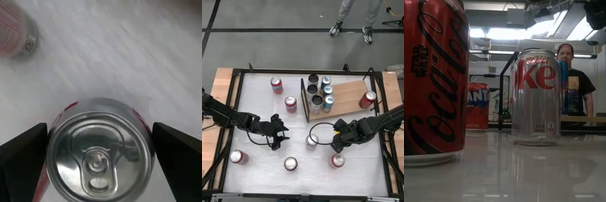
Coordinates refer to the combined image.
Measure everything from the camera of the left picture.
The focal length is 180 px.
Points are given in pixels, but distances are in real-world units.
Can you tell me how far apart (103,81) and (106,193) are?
0.136 metres

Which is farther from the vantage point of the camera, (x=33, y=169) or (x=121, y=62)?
(x=121, y=62)

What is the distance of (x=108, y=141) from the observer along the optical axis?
9.6cm

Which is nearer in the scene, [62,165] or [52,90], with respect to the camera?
[62,165]

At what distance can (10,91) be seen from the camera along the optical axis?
21.4 cm

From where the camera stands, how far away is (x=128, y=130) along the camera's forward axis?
0.313 feet

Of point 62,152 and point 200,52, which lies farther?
point 200,52

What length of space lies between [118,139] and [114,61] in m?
0.131

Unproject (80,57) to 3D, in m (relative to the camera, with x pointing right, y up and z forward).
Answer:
(-0.024, 0.050, 0.209)

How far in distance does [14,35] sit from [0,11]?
3.0cm

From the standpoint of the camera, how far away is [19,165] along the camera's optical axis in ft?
0.207

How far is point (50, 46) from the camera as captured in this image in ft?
0.684

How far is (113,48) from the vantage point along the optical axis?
208mm

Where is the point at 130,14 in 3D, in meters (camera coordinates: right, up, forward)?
(0.033, 0.096, 0.205)

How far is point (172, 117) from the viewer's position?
21.4cm

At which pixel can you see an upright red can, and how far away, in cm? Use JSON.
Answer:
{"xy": [99, 151], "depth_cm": 9.6}

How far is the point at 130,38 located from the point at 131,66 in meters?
0.032

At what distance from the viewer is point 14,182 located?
2.35 inches
